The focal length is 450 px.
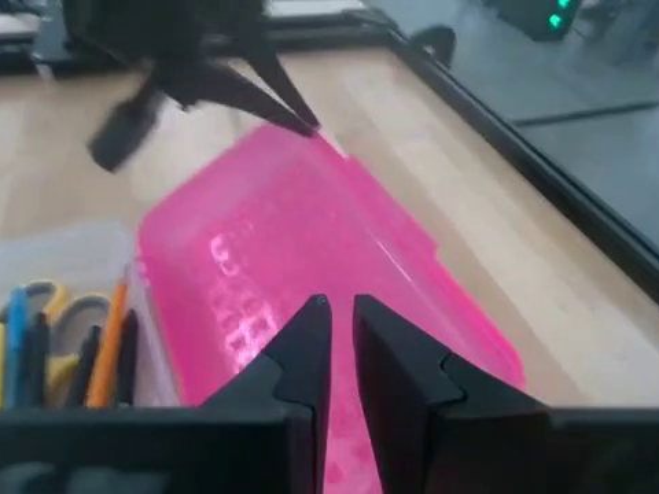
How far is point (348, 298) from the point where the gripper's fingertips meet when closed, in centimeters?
18.0

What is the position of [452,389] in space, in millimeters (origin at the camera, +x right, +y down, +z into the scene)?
(17, 20, 65)

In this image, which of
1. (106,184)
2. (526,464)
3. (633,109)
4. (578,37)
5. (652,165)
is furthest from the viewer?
(578,37)

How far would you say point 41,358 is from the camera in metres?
0.228

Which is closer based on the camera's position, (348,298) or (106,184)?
(348,298)

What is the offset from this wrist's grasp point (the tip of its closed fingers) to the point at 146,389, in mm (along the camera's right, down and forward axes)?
(-101, 57, 120)

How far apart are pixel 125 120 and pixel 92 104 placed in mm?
246

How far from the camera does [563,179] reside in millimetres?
386

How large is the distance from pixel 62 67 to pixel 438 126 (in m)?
0.407

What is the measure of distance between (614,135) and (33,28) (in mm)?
2494

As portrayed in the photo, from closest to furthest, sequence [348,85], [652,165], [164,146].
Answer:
[164,146], [348,85], [652,165]

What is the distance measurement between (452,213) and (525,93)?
2445 millimetres

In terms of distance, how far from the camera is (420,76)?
539 mm

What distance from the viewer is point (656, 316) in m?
0.311

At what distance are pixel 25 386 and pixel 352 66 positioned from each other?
1.574ft

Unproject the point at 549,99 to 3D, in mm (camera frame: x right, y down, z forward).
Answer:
(1177, -791, 2455)

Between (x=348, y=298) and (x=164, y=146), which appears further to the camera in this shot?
(x=164, y=146)

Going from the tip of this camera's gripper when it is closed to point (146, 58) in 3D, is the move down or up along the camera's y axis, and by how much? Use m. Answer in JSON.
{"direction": "up", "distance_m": 0.118}

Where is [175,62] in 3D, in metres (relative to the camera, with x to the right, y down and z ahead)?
(-0.083, -0.099, 0.235)

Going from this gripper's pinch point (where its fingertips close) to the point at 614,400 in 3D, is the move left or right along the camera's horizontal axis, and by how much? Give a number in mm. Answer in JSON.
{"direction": "right", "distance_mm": 158}

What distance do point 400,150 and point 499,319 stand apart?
7.68 inches

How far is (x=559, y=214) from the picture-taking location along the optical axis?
14.95 inches

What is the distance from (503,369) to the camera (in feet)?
0.885

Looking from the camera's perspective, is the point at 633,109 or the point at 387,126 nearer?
the point at 387,126

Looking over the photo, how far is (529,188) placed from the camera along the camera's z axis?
0.402 metres

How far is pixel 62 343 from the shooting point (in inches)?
9.51

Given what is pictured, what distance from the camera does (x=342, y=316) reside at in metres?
0.281
